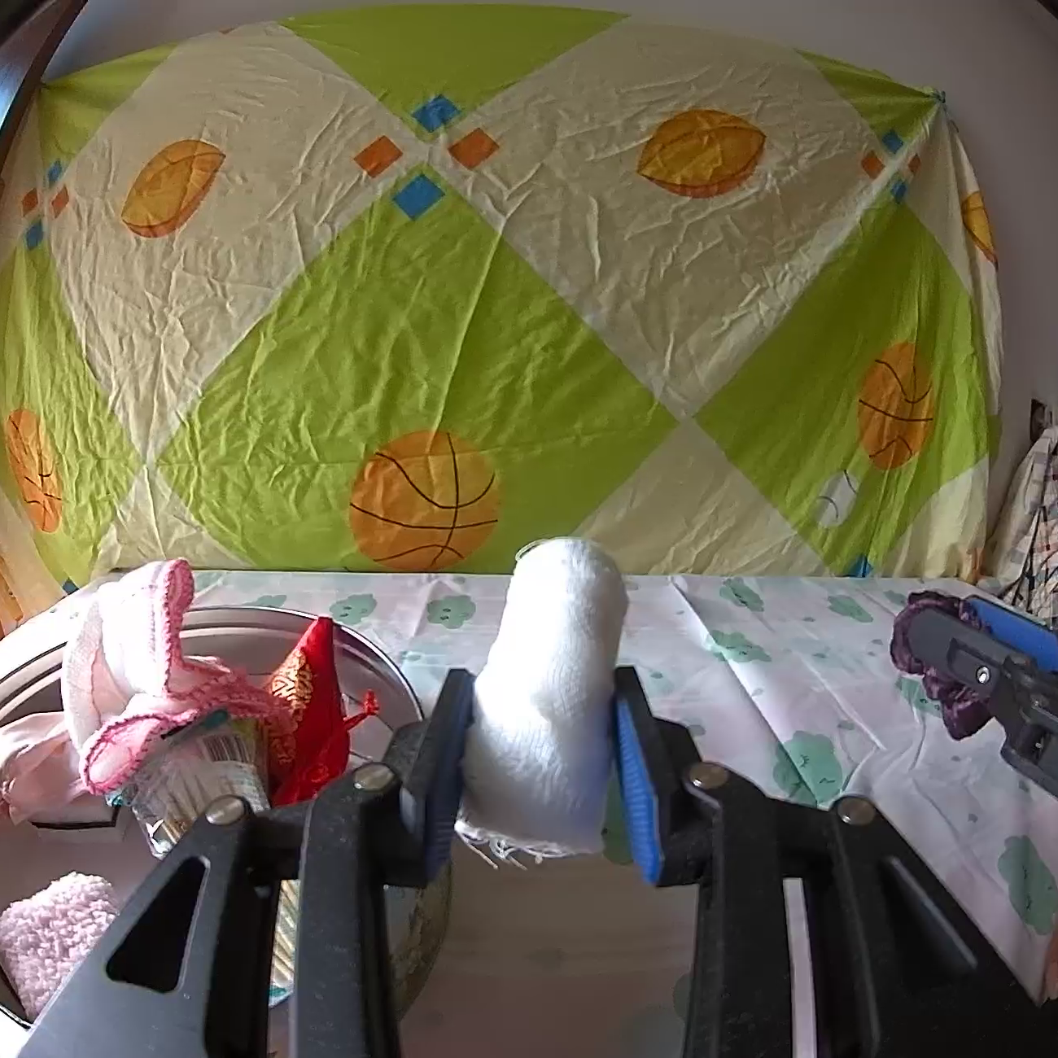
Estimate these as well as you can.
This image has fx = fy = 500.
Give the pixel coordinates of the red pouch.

x=312, y=710

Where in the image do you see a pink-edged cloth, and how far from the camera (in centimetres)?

x=139, y=668, 14 cm

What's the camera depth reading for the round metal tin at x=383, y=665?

Approximately 21 cm.

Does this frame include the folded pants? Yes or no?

No.

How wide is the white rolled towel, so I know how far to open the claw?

Approximately 3 cm.

